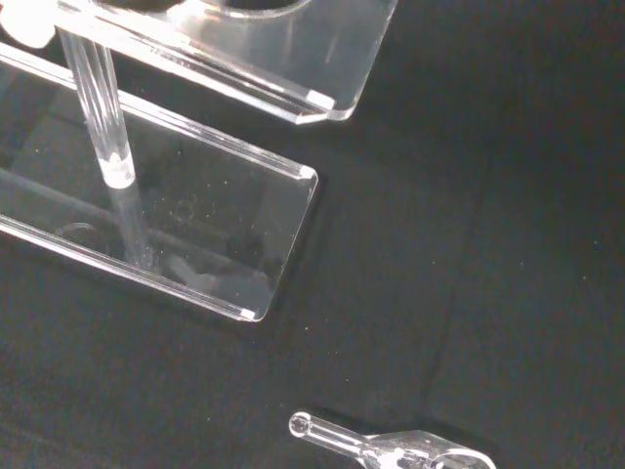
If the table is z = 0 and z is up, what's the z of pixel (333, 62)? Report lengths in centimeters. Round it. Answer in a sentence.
It's 19cm up.

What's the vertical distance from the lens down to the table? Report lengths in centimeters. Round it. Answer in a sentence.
It's 31cm up.

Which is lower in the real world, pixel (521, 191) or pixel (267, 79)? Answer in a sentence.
Pixel (521, 191) is lower.

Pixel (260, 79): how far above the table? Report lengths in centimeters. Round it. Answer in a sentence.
Its height is 19cm.

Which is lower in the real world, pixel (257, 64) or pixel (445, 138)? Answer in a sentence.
Pixel (445, 138) is lower.

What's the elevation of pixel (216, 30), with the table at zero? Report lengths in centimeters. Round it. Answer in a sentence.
Its height is 19cm.

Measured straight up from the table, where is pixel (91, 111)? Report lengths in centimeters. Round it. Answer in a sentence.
It's 8cm up.

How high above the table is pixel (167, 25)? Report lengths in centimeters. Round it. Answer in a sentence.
Its height is 19cm.

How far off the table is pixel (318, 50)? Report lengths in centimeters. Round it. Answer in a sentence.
Its height is 19cm.

